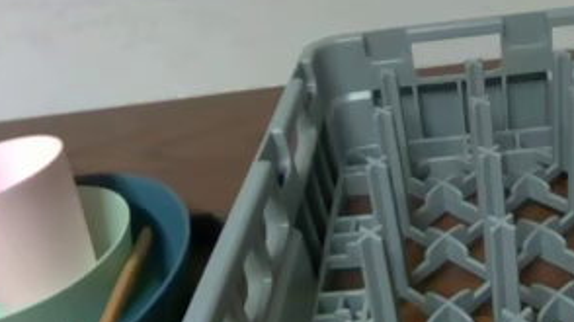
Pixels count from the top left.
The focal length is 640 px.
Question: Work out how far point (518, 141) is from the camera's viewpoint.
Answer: Around 16.4 in.

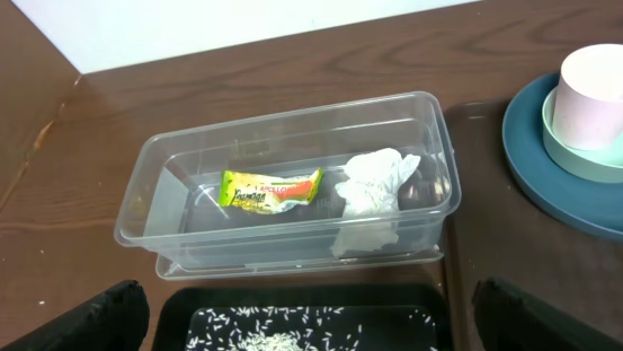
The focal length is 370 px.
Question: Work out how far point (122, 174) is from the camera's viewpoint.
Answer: Around 21.4 in.

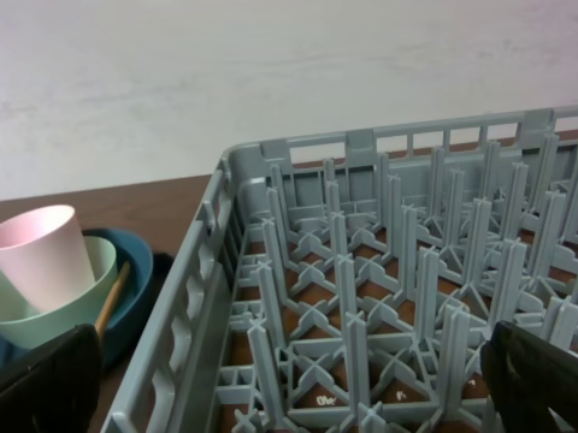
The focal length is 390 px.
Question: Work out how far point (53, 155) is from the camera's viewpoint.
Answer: Around 23.8 in.

